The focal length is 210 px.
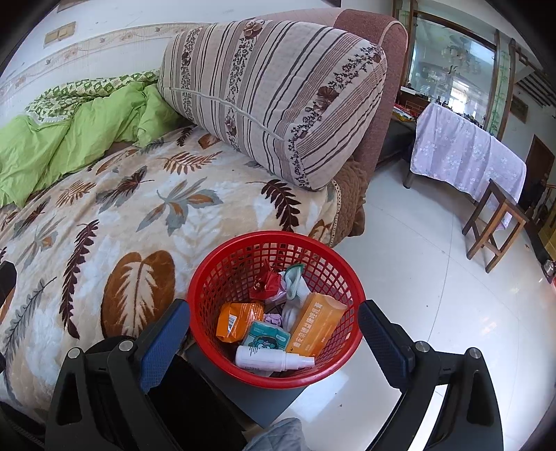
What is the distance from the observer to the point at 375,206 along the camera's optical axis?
3.915 ft

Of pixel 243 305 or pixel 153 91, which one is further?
pixel 153 91

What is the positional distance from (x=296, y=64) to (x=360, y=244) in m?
0.84

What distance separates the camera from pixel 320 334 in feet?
0.84

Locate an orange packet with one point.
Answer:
(238,319)

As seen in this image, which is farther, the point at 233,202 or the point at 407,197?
the point at 407,197

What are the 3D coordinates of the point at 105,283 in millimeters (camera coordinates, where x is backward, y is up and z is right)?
(-218, -59, -227)

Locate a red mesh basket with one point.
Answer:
(212, 278)

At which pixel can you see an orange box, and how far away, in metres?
(318, 321), 0.260 metres

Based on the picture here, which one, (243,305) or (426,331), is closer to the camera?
(243,305)

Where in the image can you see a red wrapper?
(266,283)

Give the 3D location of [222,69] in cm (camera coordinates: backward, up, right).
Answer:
(-38.6, 41.5, -12.5)

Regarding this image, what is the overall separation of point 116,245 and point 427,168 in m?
1.83

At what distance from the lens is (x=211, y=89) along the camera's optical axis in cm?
44.1

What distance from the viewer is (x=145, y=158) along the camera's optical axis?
1.677 ft

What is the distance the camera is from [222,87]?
0.42 metres

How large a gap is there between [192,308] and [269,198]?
0.24 m

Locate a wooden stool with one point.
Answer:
(497,222)

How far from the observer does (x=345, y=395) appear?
0.50 meters

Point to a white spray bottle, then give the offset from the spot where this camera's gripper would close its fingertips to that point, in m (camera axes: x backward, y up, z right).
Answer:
[269, 361], offset (-0.098, -0.109, -0.006)

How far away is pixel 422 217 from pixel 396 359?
148.3cm

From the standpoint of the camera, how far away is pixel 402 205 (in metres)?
1.26

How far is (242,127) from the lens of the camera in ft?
1.42
